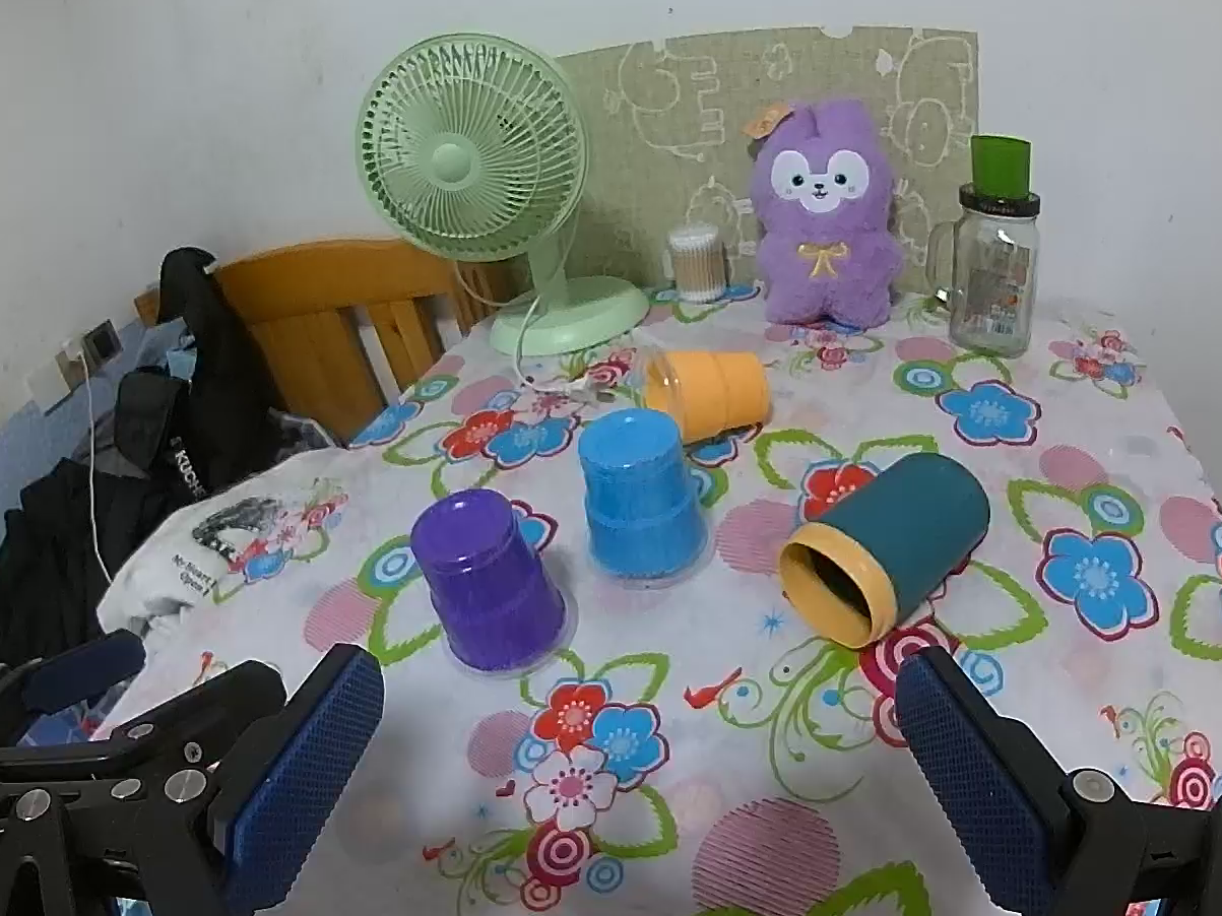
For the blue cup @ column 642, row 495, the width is 63 mm.
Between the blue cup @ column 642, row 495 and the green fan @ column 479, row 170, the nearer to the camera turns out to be the blue cup.
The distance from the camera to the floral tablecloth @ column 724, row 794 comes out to 241 mm.
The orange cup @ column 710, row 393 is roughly 62 mm across.
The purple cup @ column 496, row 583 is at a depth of 285 mm.
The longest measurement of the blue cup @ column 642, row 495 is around 94 mm.
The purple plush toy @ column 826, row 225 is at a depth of 514 mm.
